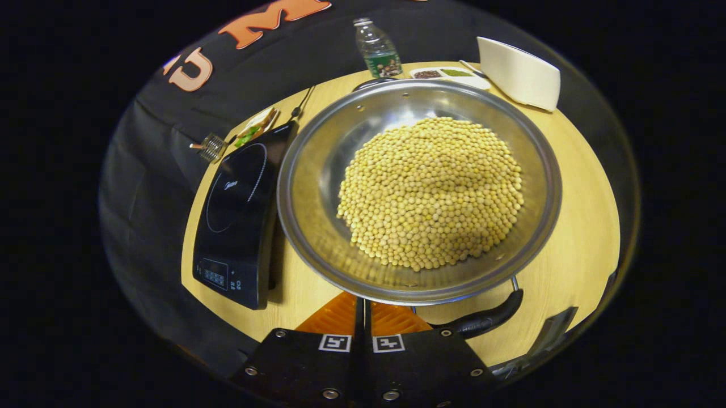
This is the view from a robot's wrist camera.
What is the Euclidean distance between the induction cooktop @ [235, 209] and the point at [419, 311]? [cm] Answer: About 28.5 cm apart.
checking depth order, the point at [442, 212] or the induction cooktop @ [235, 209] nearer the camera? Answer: The point at [442, 212].
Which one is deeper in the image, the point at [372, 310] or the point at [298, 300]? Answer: The point at [298, 300] is deeper.
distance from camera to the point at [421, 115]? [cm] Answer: The camera is 20.5 cm from the point at [421, 115].
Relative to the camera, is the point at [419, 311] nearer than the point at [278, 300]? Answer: yes
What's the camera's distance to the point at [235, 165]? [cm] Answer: That's 28.9 cm.
